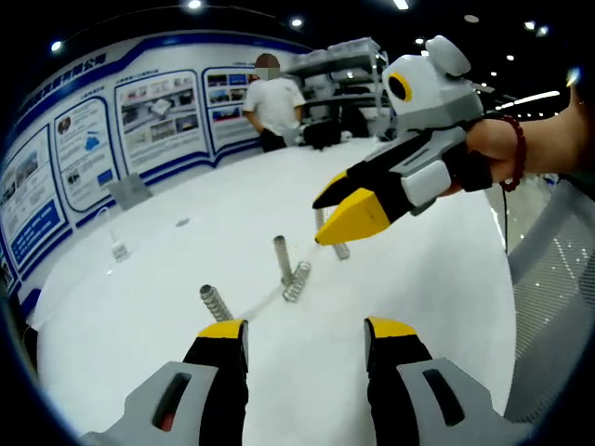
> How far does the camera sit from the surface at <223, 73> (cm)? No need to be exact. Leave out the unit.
169
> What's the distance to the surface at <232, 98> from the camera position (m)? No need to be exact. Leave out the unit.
1.93
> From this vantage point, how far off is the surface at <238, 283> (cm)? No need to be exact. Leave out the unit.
22
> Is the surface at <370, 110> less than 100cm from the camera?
No
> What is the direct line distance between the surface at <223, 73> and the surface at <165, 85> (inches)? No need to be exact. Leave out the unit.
29
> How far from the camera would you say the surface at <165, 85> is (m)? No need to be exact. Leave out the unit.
1.26
